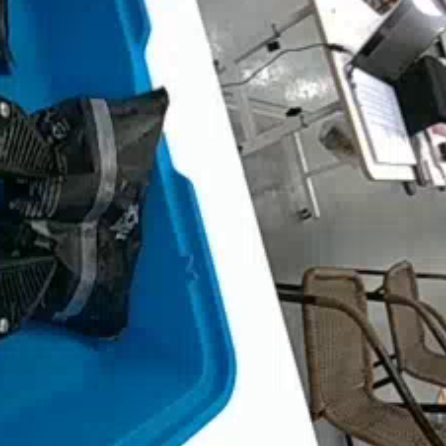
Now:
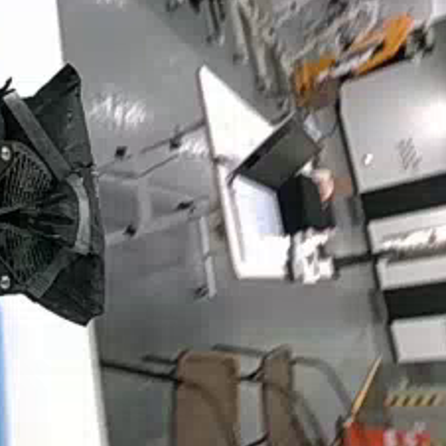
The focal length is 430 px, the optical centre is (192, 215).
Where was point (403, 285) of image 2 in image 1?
out of view
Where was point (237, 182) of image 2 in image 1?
[356, 74]
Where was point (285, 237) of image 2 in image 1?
[408, 138]
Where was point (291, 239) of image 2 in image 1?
[413, 140]
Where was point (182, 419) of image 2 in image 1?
[316, 338]
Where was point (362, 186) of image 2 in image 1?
out of view
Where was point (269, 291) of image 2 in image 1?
[375, 207]
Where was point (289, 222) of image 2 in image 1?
[410, 120]
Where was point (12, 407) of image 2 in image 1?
hidden
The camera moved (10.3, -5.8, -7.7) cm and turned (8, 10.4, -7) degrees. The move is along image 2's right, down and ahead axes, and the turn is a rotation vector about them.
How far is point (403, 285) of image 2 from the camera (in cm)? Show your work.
In image 1: out of view, so can't triangulate
Estimated depth ~ 931.6 cm
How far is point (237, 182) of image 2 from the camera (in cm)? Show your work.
In image 1: (356, 74)
Lens distortion: small
Corrected for the turn = (356, 74) rotated by (-8, -10.4, 7) degrees = (279, 158)
Parallax in x = 279 - 237 = 42 px
Pixels from centre = 279 - 192 = 87 px
Depth = (focal length * move right - pixels from centre * move ahead) / parallax = (430 * 10.3 - 87 * (-7.7)) / 42 = (4429 - (-669.9)) / 42 = 5098.9 / 42 = 121.4 cm
